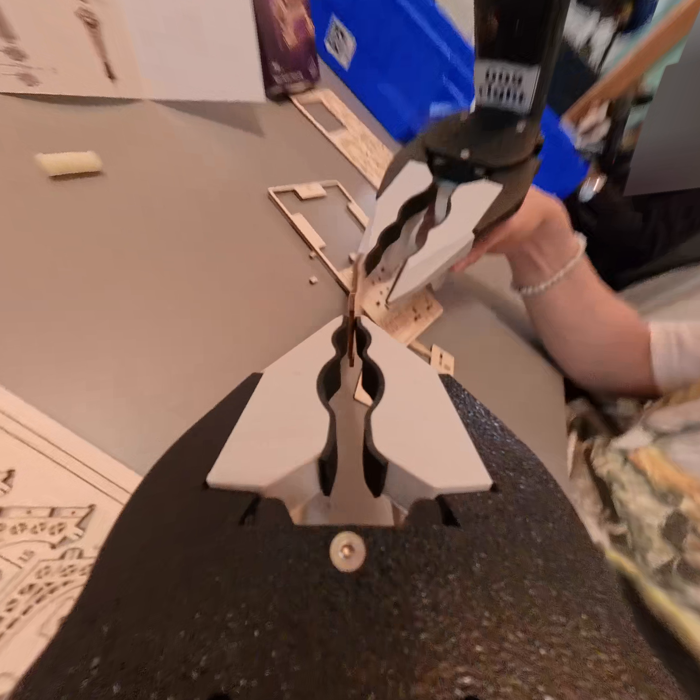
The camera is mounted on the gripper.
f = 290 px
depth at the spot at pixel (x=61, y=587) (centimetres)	9.9
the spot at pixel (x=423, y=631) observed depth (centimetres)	4.2
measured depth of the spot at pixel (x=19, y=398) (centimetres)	11.4
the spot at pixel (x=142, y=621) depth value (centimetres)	4.2
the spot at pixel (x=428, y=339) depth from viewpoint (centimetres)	26.3
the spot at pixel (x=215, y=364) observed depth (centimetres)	16.0
